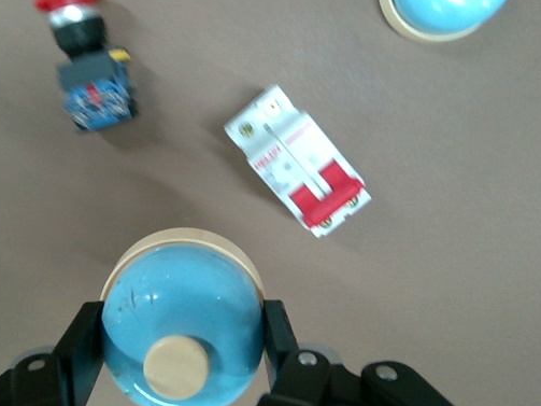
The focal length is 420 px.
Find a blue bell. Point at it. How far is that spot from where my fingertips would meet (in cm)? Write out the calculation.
Where the fingertips would meet: at (182, 319), depth ≈ 16.4 cm
Blue bell: at (183, 339), depth ≈ 12.7 cm
Forward = object depth - fingertip depth = 12.7 - 16.4 = -3.7 cm
Right of the fingertips ≈ 0.3 cm
Down from the fingertips ≈ -0.7 cm
Straight-line distance = sqrt(forward^2 + right^2 + down^2) = sqrt((-3.7)^2 + 0.3^2 + (-0.7)^2) = 3.8 cm
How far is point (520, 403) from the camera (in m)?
0.274
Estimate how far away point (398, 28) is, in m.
0.237
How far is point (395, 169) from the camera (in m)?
0.253
